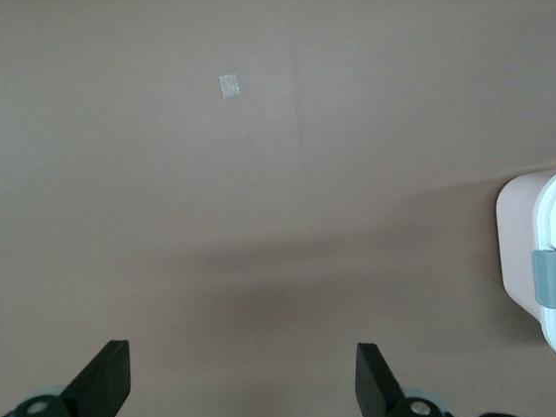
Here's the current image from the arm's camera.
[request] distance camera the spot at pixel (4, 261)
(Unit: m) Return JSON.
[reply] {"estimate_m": 0.585}
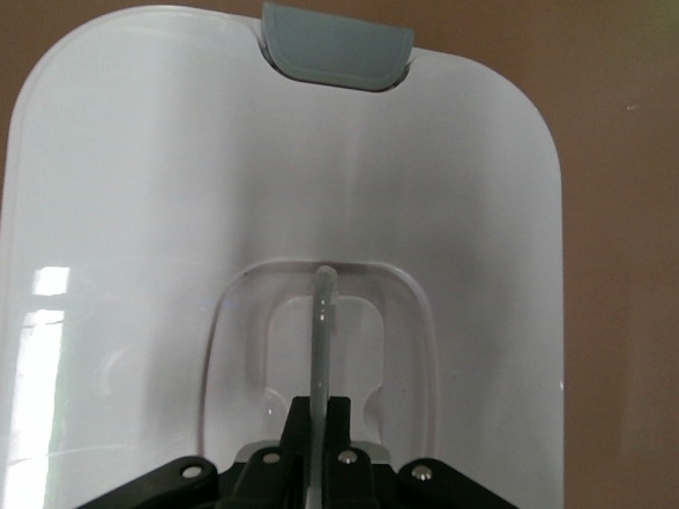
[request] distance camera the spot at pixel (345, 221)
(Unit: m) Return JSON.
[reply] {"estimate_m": 0.210}
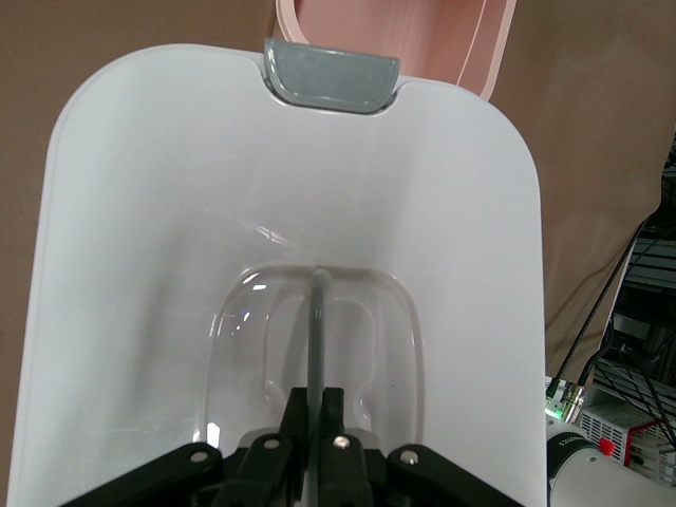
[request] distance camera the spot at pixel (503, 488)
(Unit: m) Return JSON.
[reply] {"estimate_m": 0.196}
